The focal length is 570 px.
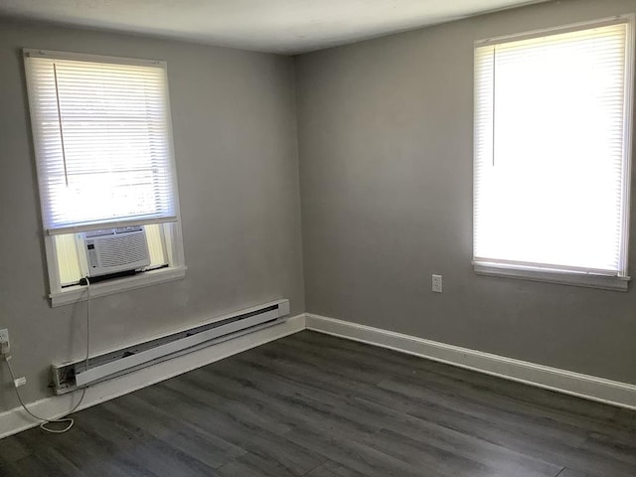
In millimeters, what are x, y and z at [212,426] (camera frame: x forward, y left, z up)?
(3197, 590, -1049)

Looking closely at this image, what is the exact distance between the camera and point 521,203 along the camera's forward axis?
135 inches

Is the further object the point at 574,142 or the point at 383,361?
the point at 383,361

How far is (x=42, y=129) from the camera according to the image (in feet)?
10.6

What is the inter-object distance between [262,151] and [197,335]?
1.47 m

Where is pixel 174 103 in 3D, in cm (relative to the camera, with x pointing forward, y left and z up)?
(386, 97, 91)

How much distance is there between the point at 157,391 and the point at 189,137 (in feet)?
5.59

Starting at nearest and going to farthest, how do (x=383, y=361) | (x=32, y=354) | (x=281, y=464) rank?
(x=281, y=464) < (x=32, y=354) < (x=383, y=361)

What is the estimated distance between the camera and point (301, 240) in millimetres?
4781

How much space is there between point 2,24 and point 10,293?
1.46m

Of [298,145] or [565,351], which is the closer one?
[565,351]

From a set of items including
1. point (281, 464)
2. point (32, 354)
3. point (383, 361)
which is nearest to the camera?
point (281, 464)

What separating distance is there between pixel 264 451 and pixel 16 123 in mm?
2219

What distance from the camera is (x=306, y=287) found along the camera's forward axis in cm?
482

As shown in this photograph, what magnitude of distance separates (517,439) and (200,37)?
304 centimetres

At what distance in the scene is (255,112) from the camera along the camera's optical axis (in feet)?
14.3

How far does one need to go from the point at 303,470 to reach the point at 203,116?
2.46 metres

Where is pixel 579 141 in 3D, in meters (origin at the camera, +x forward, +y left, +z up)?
(3.17, -1.45, 0.53)

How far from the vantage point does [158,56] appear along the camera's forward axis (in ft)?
12.3

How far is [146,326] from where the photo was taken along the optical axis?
3805 mm

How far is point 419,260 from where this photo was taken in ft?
13.2

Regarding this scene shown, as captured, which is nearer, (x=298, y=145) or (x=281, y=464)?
(x=281, y=464)

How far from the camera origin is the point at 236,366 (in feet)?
13.4
